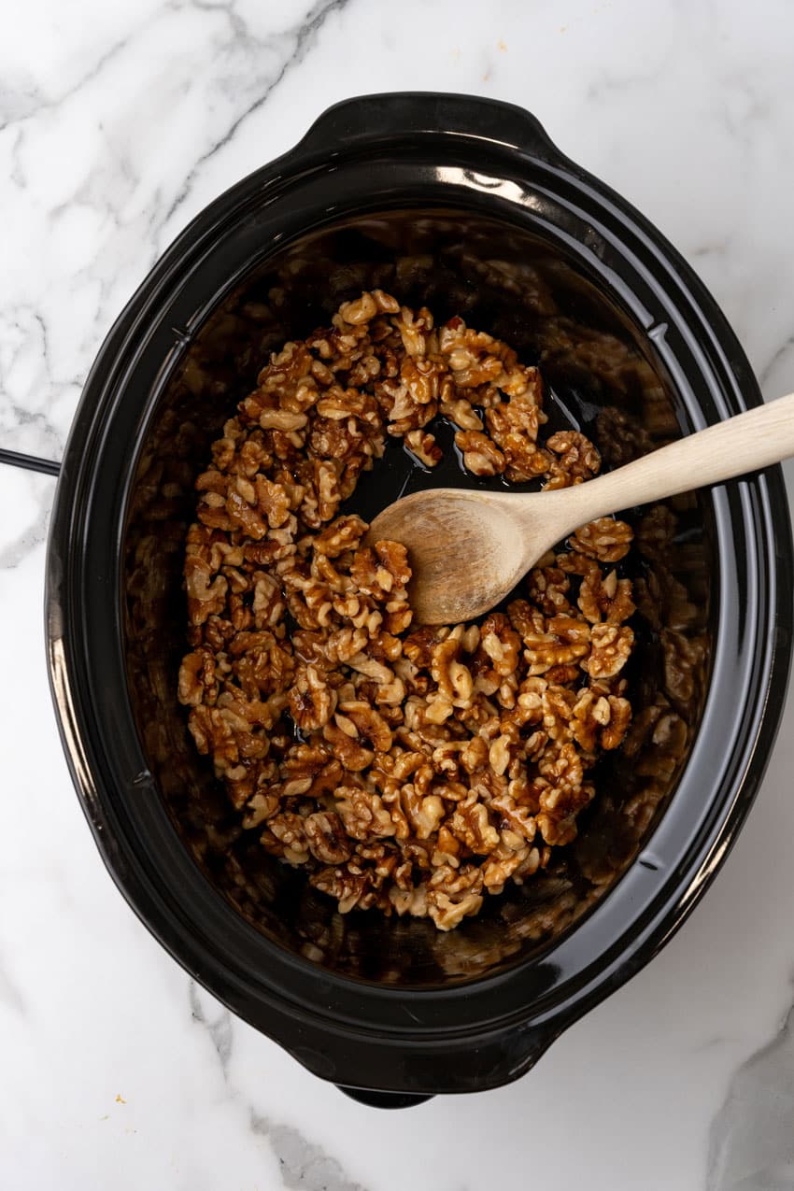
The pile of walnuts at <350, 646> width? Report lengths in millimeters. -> 181 mm
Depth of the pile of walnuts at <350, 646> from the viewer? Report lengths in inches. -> 24.5 in
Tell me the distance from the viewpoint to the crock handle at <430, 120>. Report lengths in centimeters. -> 55.8 cm
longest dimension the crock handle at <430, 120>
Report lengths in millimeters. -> 81 mm
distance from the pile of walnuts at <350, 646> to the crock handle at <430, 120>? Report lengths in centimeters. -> 20.1 cm
